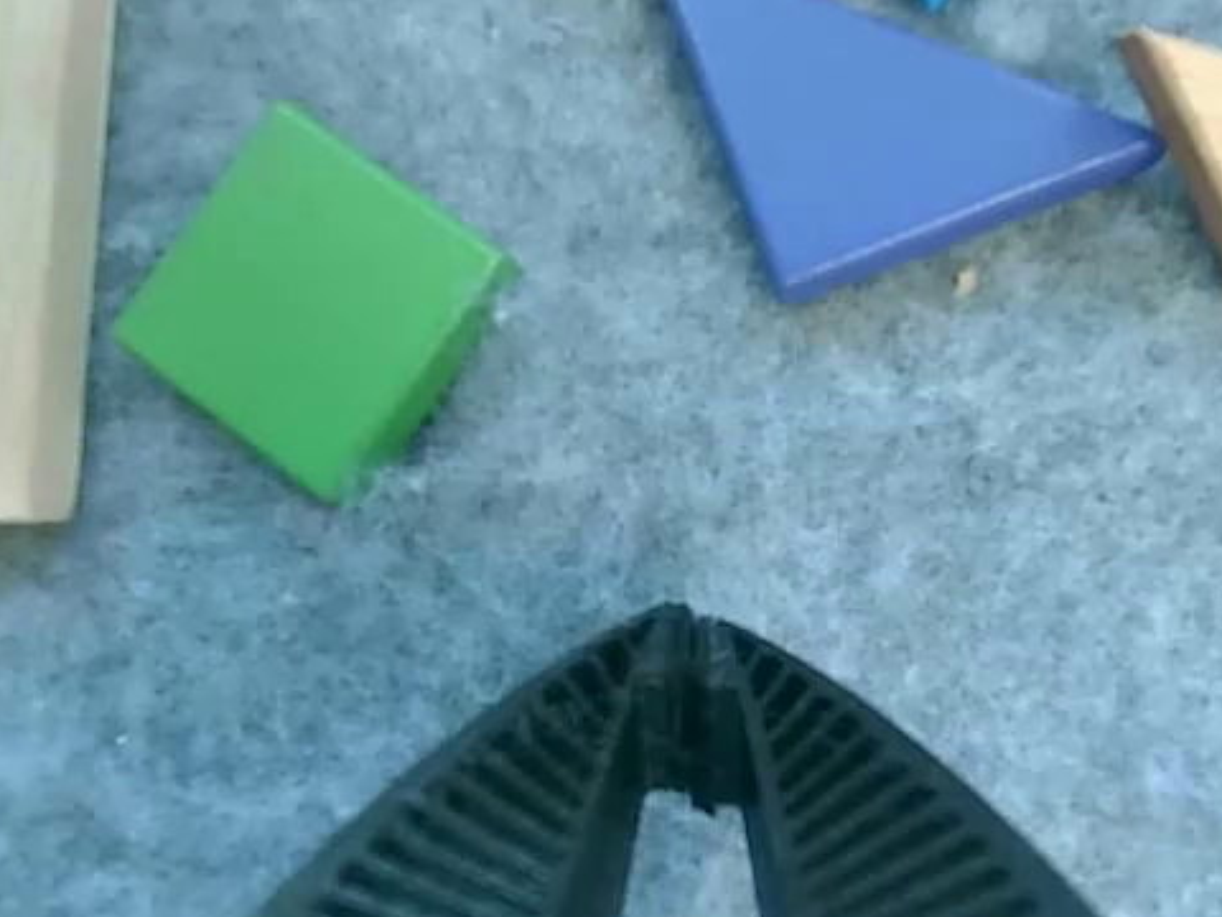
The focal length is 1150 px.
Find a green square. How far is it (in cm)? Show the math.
Pixel: (314, 299)
Edges: (192, 217), (441, 398)
Size in pixels = √((441 - 192)² + (398 - 217)²) = 308 px
Physical size ≈ 3.6 cm
Distance = focal length · physical size / size in pixels = 1150 · 3.6 / 308 = 13.4 cm
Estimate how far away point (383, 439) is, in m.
0.132
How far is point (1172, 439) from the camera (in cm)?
13.4
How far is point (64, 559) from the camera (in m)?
0.140
